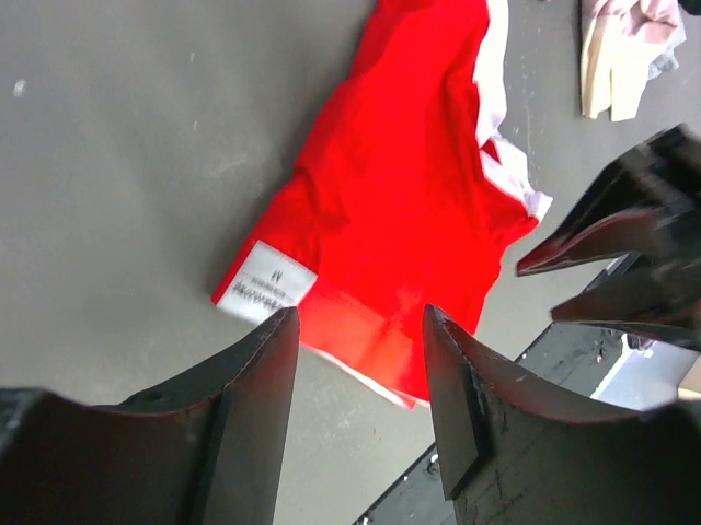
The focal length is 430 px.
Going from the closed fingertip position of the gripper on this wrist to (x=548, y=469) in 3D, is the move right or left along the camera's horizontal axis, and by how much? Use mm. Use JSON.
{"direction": "right", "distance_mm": 24}

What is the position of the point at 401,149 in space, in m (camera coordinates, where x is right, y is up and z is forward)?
(0.025, 0.064, 0.241)

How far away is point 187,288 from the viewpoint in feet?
0.63

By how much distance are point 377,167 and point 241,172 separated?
73 millimetres

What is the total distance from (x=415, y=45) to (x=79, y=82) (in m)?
0.16

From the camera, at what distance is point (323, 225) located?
0.21 metres

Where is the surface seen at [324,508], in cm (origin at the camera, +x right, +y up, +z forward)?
(-1.9, -14.9, 25.8)

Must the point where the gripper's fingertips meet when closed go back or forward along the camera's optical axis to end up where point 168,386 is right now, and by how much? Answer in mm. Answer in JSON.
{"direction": "back", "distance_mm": 69}

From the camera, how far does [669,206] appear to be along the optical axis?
173 millimetres

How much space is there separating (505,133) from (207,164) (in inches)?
8.63

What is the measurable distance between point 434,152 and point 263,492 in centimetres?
21.0

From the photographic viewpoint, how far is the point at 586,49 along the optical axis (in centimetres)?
34.6

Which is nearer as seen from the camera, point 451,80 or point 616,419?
point 616,419

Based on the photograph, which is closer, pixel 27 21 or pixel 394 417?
pixel 27 21

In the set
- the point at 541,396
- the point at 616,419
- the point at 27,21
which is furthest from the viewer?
the point at 27,21

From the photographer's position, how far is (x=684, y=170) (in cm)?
18.1

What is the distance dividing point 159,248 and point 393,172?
128 millimetres

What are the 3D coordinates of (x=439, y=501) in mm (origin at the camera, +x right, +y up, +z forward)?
(63, -179, 318)

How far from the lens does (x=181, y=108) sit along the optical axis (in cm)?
18.0

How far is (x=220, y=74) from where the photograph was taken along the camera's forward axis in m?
0.19

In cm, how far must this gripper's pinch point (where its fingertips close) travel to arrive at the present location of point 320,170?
8.5

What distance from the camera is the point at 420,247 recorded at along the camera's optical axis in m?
0.26

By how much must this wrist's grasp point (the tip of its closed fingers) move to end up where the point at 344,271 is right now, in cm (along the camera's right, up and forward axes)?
(-0.7, 1.5, 6.9)

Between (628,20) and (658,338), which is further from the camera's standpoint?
(628,20)

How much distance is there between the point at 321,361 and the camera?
9.52 inches

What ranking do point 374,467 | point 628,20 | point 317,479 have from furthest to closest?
point 628,20 > point 374,467 > point 317,479

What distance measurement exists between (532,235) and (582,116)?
12.0 cm
